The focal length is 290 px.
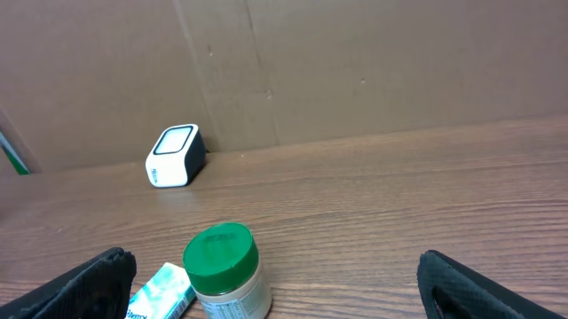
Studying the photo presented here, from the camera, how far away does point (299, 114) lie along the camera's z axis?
619 mm

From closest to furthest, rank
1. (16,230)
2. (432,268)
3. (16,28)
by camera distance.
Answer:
(432,268)
(16,230)
(16,28)

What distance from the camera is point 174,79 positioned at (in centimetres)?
63.9

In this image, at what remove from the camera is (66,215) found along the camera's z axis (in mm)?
563

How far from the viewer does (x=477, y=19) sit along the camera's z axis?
47.6 centimetres

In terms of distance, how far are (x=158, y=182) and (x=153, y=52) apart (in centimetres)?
28.4

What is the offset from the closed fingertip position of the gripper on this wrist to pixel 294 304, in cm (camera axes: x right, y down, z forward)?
(1.3, 11.2, 19.3)

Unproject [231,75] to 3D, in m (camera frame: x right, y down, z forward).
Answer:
(-0.106, -0.175, 0.609)

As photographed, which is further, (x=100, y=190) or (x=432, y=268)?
(x=100, y=190)

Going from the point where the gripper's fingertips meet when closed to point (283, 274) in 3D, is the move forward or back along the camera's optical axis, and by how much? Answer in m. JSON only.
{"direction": "forward", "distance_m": 0.229}

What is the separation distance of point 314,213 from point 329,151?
0.20 metres

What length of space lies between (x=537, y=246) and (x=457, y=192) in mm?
109

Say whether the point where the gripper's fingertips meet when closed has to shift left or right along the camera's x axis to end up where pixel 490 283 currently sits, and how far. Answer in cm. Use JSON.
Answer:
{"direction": "right", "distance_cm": 5.1}

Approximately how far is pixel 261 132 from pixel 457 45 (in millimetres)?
412

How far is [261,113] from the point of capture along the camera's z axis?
0.64m

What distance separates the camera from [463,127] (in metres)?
0.55

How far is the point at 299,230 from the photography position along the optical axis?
0.38 metres

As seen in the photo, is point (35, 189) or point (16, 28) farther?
point (35, 189)

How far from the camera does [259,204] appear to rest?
1.512 ft

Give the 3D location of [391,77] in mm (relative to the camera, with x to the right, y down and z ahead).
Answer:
(210, -154, 547)

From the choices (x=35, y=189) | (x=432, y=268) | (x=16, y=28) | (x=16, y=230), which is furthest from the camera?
(x=35, y=189)

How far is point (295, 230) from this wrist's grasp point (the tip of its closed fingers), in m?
0.30

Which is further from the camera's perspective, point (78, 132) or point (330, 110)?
point (78, 132)

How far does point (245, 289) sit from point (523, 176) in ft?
1.30

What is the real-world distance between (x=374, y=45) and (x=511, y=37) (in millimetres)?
222

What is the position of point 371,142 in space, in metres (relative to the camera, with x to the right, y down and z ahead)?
(0.180, -0.032, 0.575)

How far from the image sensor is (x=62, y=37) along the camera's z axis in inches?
25.51
